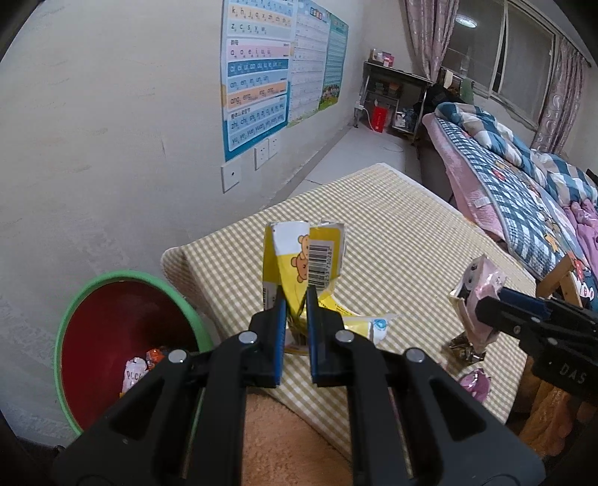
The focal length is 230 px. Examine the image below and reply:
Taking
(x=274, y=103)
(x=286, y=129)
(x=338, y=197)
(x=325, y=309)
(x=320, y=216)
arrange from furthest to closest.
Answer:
1. (x=286, y=129)
2. (x=274, y=103)
3. (x=338, y=197)
4. (x=320, y=216)
5. (x=325, y=309)

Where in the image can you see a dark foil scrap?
(464, 345)

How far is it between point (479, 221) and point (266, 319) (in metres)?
0.634

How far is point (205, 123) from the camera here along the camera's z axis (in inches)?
18.91

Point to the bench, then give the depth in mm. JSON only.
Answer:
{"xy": [392, 239], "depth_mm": 375}

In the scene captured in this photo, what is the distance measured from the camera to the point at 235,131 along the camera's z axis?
602 mm

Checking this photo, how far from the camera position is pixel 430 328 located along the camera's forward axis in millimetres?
259

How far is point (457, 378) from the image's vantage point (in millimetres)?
202

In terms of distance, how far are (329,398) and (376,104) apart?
2538mm

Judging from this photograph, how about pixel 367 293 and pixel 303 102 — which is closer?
pixel 367 293

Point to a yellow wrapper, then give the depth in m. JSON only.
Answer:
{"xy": [303, 254], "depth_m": 0.115}

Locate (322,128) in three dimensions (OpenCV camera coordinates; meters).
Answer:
(0.158, -0.677, 1.332)

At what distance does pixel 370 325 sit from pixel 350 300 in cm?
16.7

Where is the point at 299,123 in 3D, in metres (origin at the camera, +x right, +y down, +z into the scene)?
(0.009, -0.533, 0.992)

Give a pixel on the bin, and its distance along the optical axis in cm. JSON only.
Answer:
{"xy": [112, 336], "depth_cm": 25.5}

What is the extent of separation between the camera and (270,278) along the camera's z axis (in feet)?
0.390

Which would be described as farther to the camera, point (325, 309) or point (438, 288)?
point (438, 288)

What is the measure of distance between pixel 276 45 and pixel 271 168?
498mm

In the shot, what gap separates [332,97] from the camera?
4.197 feet

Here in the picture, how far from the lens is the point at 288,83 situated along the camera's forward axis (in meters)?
0.742

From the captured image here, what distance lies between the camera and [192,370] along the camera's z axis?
65 mm
